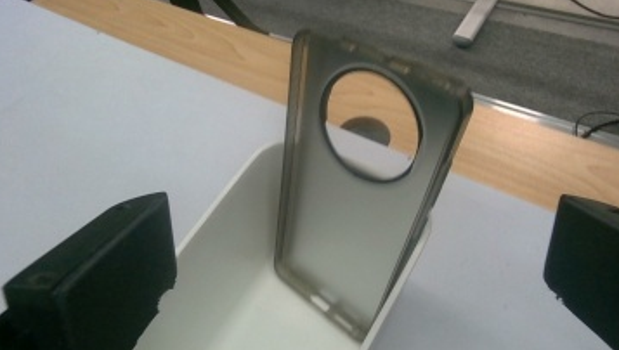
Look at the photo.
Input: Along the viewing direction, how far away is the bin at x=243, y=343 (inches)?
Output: 9.3 inches
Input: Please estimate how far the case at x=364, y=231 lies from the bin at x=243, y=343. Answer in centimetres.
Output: 11.4 centimetres
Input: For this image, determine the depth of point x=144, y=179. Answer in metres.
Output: 0.328 metres
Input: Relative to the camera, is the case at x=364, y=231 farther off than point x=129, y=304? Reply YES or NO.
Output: YES
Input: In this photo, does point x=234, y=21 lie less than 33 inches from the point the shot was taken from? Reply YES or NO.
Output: NO
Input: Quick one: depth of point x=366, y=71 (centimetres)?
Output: 15.2 centimetres
